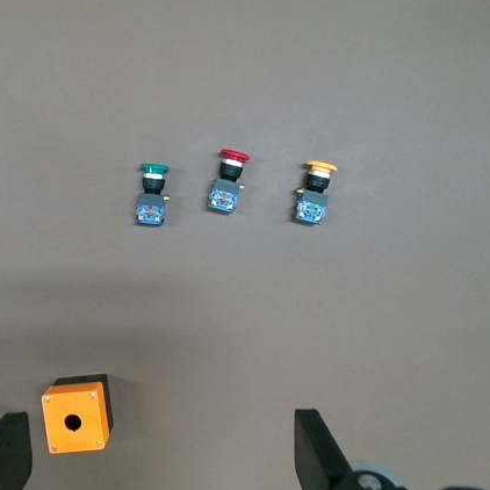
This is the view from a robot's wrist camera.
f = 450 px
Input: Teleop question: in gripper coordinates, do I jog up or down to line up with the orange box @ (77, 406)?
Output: Move down.
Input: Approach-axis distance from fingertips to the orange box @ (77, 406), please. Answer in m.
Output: Close to 0.387 metres.
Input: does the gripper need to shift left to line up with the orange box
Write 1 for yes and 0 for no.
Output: 1
